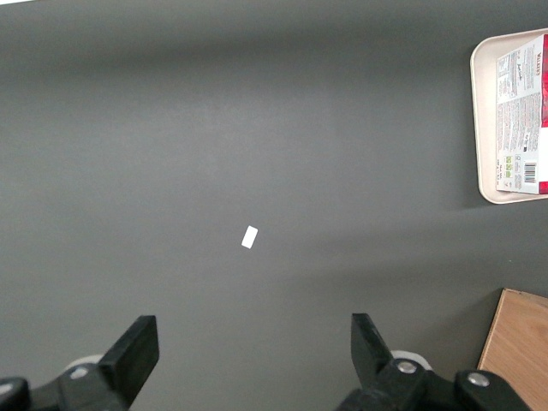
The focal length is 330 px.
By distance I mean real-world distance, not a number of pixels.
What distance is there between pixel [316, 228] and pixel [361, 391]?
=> Best guess: 0.491 m.
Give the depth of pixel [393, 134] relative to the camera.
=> Roughly 0.547 m from the viewpoint.
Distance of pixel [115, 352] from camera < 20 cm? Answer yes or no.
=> Yes.
